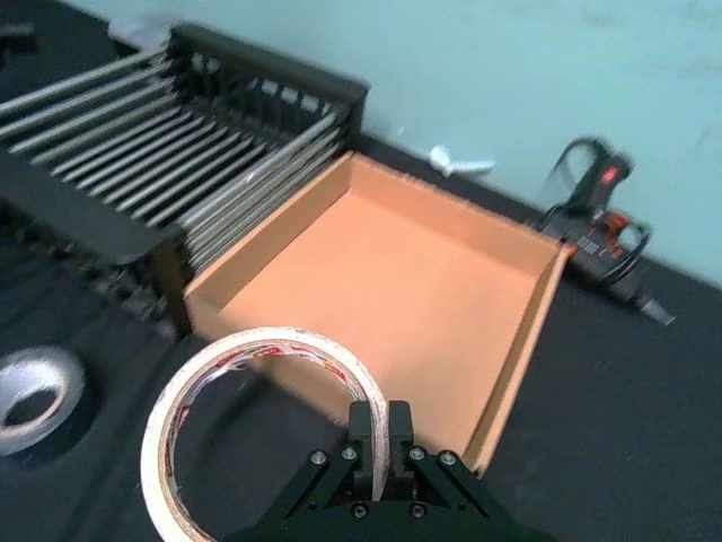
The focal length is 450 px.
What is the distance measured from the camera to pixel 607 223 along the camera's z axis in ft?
1.164

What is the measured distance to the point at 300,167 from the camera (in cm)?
35.6

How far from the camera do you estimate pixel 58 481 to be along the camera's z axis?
0.229 m

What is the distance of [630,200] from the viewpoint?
40.1 cm

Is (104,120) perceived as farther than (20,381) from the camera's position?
Yes

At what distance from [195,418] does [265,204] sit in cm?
15.6

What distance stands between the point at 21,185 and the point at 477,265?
32.0 cm

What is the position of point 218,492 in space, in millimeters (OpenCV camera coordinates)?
(-77, 114, 234)

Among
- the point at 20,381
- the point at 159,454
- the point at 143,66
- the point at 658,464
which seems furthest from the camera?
the point at 143,66

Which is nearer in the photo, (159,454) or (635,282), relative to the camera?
(159,454)

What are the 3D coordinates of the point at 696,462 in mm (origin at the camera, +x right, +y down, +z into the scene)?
(208, 116, 275)

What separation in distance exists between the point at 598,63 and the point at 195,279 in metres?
0.350

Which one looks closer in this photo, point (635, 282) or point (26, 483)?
point (26, 483)

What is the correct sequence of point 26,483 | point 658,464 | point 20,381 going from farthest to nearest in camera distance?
1. point 658,464
2. point 20,381
3. point 26,483

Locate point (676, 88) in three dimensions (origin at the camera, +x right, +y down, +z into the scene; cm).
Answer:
(23.9, -14.5, 33.7)

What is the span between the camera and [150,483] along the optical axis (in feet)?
0.532

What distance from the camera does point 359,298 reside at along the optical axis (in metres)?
0.336

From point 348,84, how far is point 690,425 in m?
0.363

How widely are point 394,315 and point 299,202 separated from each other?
116mm

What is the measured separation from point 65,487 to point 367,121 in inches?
16.89

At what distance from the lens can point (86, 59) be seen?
54.9 centimetres

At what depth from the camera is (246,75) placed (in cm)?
41.6

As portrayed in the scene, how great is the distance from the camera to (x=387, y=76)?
45.9cm
